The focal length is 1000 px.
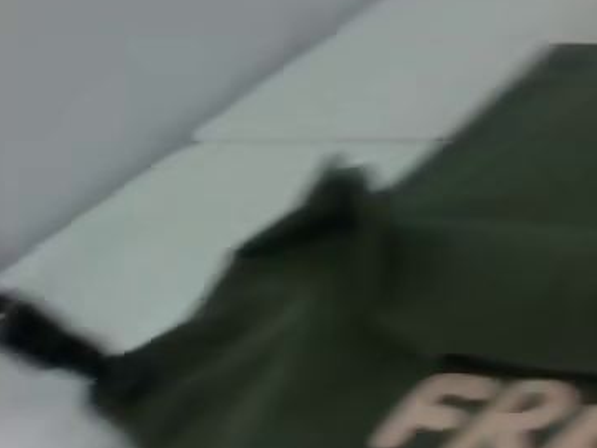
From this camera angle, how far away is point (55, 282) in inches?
30.38

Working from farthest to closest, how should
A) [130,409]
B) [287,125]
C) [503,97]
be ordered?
[287,125], [503,97], [130,409]

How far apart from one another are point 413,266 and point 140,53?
49.7cm

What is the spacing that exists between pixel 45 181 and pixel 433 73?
0.355 meters

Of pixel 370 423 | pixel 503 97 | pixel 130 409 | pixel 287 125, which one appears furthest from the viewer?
pixel 287 125

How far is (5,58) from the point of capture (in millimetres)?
862

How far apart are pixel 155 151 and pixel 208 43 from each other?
12.2 centimetres

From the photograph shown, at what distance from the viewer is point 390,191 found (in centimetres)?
62.9

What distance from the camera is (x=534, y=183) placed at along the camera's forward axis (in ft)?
1.817

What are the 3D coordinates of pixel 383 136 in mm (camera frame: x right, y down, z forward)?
(61, -63, 726)

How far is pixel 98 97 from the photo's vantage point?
36.14 inches

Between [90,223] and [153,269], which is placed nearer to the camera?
[153,269]

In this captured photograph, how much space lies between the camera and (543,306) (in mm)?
446

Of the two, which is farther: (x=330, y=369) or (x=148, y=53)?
(x=148, y=53)

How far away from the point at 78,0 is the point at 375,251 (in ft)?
1.580

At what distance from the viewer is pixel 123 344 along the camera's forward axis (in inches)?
24.17

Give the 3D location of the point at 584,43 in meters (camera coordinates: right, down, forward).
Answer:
(0.195, -0.124, 0.706)

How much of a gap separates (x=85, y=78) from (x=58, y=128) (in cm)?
5.3

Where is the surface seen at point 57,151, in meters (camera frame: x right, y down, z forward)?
(-0.218, -0.065, 0.897)

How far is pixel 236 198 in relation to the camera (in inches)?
29.74

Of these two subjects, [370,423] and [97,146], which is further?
[97,146]

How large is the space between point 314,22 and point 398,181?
1.514 feet

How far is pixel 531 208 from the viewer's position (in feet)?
1.742
